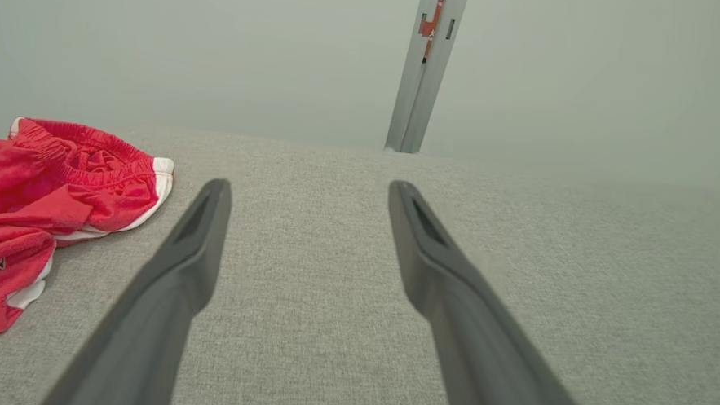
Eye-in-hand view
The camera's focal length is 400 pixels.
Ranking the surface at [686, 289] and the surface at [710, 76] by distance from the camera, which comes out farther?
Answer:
The surface at [710, 76]
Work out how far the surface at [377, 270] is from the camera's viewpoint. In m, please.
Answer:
Roughly 0.30 meters
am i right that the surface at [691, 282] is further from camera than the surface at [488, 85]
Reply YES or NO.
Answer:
NO
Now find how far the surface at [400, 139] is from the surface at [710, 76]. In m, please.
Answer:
Roughly 0.60 meters
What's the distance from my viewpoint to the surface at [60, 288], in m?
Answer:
Roughly 0.23 meters
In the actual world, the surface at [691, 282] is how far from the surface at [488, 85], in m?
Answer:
Roughly 0.50 meters
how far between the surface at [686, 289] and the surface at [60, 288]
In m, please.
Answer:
Roughly 0.47 meters
